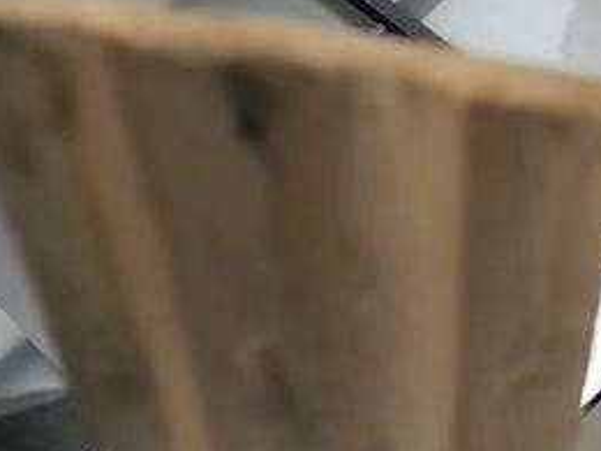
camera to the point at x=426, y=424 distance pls Roughly 6.2cm.
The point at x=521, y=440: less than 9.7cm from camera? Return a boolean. True
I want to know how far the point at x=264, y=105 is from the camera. About 5.2cm.
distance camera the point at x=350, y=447 It's about 6.3cm away.
